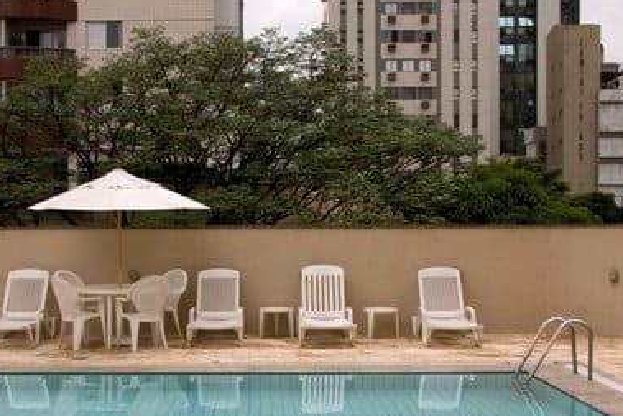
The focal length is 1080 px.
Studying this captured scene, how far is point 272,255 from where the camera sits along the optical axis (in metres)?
14.1

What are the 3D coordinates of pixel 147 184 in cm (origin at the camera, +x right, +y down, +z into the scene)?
(-199, -28, 1300)

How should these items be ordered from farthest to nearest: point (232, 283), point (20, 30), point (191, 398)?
point (20, 30) > point (232, 283) > point (191, 398)

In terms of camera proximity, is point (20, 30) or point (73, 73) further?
point (20, 30)

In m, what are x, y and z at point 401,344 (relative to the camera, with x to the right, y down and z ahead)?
(1.10, 1.67, 13.23)

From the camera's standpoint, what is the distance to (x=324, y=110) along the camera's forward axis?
25.4 meters

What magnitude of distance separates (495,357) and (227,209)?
11856 mm

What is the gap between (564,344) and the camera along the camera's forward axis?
1313 centimetres

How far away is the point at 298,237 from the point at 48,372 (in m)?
4.43

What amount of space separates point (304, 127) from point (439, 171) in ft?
13.4

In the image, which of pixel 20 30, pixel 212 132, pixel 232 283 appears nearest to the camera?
pixel 232 283

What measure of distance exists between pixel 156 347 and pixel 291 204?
11855 mm

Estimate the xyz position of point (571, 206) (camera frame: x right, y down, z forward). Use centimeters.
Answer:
(1033, -3, 4403)

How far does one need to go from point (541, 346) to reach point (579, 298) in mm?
1293

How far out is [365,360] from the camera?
11.5m

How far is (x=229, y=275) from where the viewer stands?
13684 mm

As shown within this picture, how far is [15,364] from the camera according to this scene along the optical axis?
11062 millimetres

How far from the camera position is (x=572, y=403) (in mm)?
9161

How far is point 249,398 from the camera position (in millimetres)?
9677

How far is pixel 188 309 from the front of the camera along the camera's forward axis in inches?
563

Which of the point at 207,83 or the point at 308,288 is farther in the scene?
the point at 207,83

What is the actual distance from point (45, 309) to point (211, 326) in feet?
8.07

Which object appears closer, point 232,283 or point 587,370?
point 587,370
